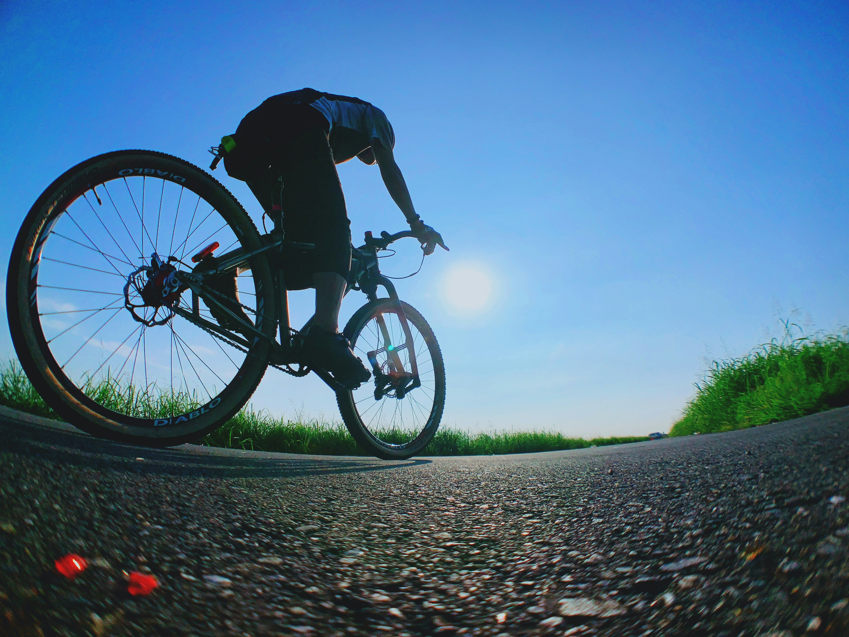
Q1. Work out which of point (365, 123) and point (299, 109) is closer to the camera.
A1. Point (299, 109)

Q2. What distance is the cyclist's shoe located at (334, 357) from the camera at?
A2. About 1.65 meters

Q3. What depth does the camera see the person riding bicycle located at (318, 200) at?
A3. About 1.69 meters

Q4. Give me the depth of point (281, 153).
A4. About 1.67 meters

Q5. How far is point (328, 228) from where the picture was taken?
A5. About 1.70 meters

Q6. how far is it the person riding bicycle located at (318, 200) to the cyclist's shoe located at (334, 357)
A6. About 0.55 meters

Q7. What distance separates point (281, 153) from point (299, 109)?
A7. About 0.16 meters

